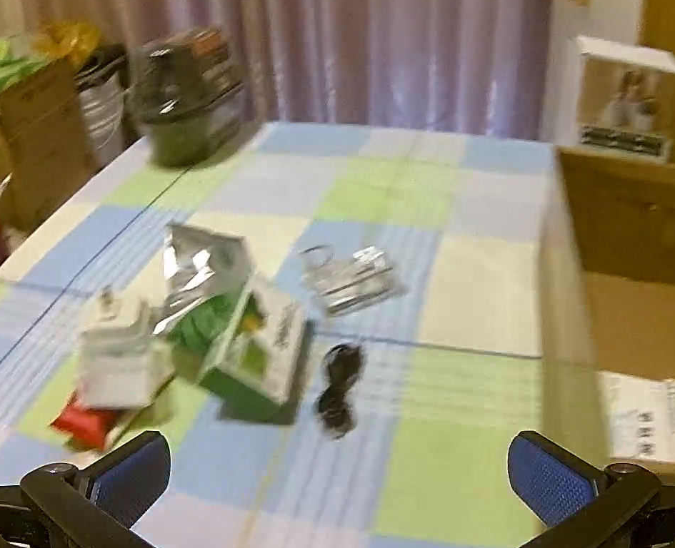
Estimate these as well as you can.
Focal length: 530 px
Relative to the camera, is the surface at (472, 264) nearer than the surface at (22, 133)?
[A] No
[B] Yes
B
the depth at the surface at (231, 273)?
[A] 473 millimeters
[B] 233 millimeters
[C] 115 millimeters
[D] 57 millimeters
A
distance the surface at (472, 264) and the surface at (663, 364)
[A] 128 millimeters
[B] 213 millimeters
B
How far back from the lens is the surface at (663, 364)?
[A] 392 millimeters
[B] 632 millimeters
A
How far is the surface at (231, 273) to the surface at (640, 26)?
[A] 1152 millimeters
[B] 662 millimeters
B
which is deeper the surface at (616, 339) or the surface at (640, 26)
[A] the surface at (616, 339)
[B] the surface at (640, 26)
B
